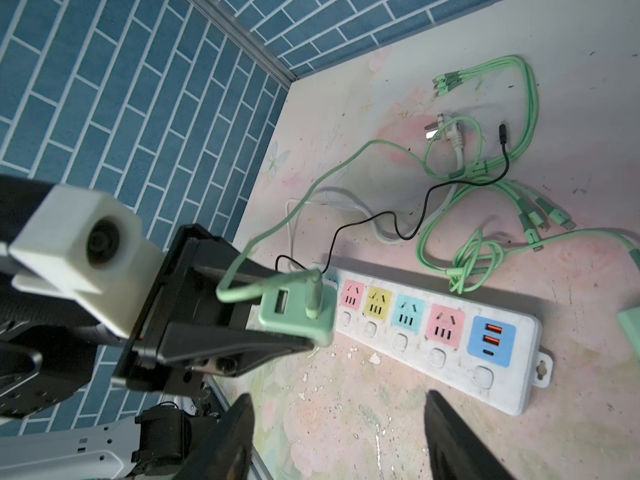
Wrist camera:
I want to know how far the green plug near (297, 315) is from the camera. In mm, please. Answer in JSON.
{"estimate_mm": 139}
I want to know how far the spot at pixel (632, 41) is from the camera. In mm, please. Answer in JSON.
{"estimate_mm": 248}
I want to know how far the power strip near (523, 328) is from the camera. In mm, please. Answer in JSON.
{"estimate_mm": 217}
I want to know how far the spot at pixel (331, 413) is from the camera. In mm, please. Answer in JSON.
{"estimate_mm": 358}
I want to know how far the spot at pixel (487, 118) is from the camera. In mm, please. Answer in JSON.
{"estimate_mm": 327}
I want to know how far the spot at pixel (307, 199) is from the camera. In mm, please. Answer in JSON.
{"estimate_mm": 543}
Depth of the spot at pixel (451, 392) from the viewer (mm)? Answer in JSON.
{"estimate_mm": 266}
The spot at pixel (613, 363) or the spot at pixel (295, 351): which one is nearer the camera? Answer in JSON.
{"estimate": "spot at pixel (295, 351)"}
